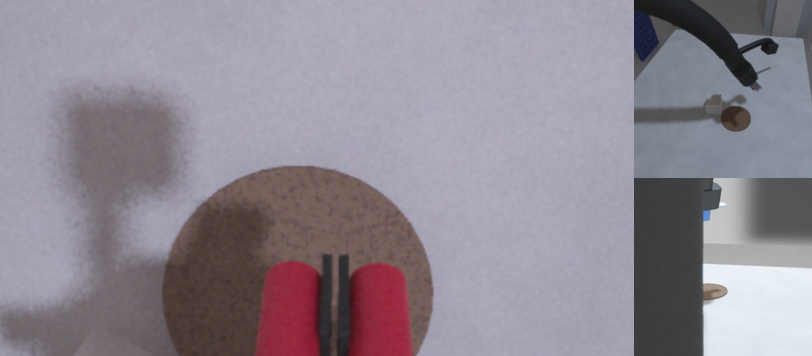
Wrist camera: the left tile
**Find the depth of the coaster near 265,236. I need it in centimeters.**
22.5 cm.

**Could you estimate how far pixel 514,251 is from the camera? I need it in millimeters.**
232 mm.

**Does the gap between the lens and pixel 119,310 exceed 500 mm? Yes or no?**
No.

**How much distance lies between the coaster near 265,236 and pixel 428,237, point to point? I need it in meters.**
0.058 m.

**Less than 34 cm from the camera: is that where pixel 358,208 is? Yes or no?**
Yes.

